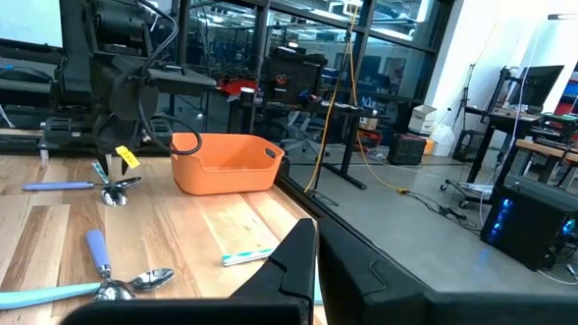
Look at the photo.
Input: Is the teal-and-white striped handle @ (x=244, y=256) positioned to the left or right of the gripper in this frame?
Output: left
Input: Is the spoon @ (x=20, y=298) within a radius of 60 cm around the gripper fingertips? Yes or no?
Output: yes
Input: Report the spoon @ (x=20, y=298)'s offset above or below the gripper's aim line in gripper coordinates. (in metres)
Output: down: 0.145 m
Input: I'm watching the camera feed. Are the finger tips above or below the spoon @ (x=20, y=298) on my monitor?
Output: above
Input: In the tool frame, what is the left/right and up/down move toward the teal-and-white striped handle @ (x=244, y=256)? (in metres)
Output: left: 0.064 m; down: 0.179 m
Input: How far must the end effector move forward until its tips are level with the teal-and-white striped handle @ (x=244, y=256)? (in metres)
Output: 0.246 m
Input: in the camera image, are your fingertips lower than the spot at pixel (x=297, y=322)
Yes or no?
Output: no
